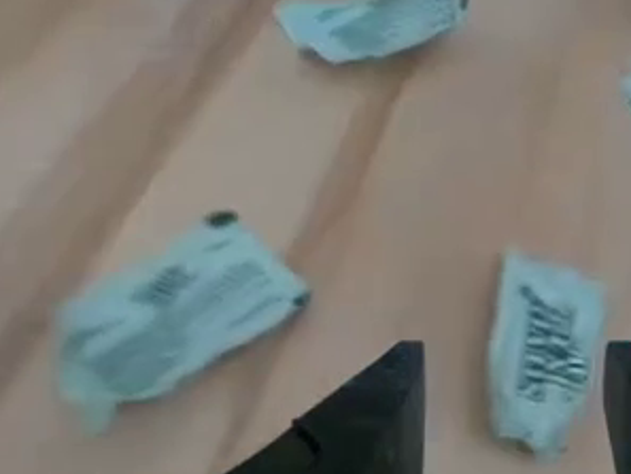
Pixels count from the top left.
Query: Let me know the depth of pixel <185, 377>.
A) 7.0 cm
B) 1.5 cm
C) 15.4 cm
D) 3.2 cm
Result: C
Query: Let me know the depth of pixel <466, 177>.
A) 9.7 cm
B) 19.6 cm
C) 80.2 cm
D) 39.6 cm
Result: B
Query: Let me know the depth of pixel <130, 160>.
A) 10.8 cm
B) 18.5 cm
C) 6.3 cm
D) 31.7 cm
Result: B
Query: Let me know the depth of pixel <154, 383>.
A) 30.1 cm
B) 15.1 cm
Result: B
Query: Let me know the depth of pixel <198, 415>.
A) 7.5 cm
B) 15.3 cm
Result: B
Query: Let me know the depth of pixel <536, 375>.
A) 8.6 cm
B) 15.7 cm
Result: B
